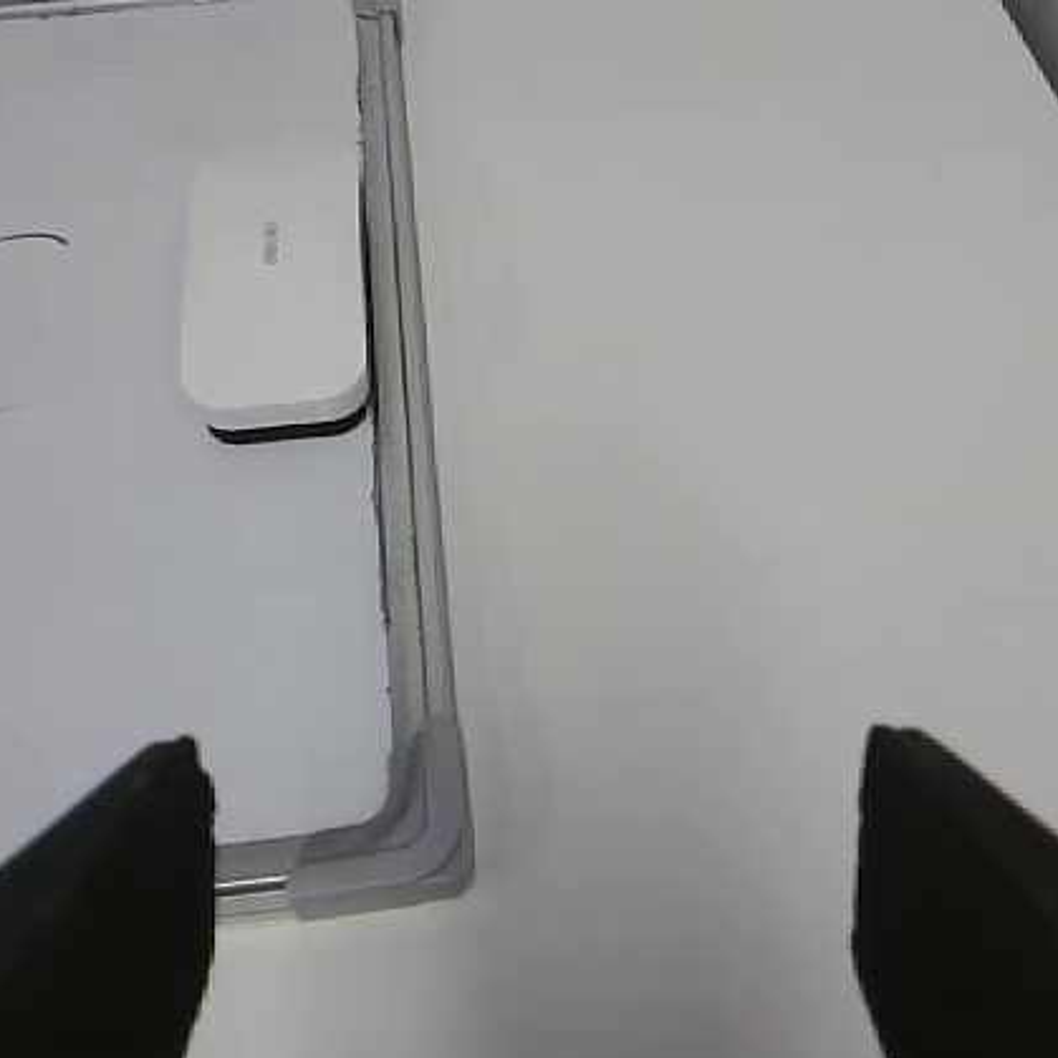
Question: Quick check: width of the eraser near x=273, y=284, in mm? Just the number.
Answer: 63

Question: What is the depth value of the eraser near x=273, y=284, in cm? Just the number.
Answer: 42.4

